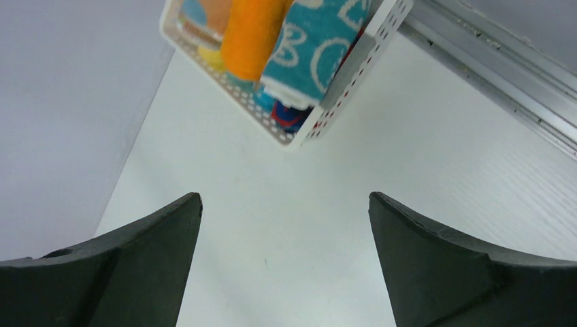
Can you measure point (358, 161) to point (103, 125) in cm? Format: JSON

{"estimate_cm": 48.5}

At what distance from the camera does point (358, 161) appear in cm? Format: JSON

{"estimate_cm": 37.2}

Find the difference in distance from the camera, point (225, 266) versus point (210, 50). I need it in cm. Format: JSON

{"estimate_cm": 14.0}

what is distance of point (76, 163) to the camera
I need it in cm. Format: JSON

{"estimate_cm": 58.2}

Between point (103, 125) and point (405, 122), what's closest to the camera? Format: JSON

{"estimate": "point (405, 122)"}

please estimate depth for point (395, 282)
I need it in cm. Format: JSON

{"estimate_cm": 11.5}

